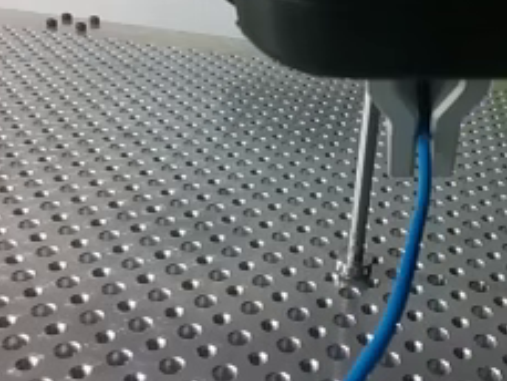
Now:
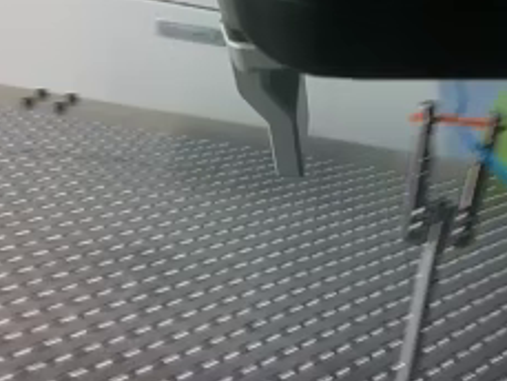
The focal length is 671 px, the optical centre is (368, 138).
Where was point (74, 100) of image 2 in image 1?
[96, 21]
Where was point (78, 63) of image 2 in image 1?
[122, 12]
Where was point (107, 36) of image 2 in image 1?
out of view
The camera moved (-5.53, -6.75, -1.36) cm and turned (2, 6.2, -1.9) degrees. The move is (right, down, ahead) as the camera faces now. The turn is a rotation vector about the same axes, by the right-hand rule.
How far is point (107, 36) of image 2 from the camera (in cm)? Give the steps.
In image 1: out of view, so can't triangulate
Depth by eye ≈ 112.6 cm
